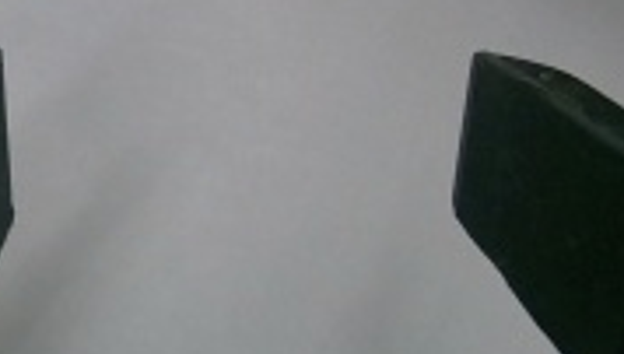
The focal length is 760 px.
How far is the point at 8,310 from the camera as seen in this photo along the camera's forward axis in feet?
0.462

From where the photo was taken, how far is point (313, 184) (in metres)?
0.187

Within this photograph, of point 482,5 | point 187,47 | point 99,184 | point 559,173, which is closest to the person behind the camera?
point 559,173

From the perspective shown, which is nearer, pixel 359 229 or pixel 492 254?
pixel 492 254

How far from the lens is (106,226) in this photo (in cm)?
15.7

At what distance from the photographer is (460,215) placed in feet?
0.392

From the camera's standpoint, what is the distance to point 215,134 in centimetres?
18.0

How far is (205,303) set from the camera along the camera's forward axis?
0.530 feet

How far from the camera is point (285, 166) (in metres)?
0.186

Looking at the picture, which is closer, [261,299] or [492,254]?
[492,254]

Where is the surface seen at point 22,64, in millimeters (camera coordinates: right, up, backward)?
(-65, 25, -163)

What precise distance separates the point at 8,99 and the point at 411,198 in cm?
10.2

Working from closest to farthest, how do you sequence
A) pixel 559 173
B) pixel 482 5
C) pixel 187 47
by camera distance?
pixel 559 173, pixel 187 47, pixel 482 5

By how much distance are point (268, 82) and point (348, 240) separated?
0.143ft

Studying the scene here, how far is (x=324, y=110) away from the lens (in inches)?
7.82

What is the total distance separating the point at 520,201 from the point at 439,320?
0.094 metres

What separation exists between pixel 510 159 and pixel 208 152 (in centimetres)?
8.9

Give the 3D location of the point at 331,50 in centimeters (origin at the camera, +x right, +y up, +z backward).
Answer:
(0.5, 3.4, -20.8)

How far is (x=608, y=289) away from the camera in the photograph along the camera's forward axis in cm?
8.6

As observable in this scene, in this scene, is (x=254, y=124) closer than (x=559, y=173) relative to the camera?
No

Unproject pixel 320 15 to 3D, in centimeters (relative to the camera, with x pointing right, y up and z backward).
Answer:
(0.2, 4.5, -21.2)
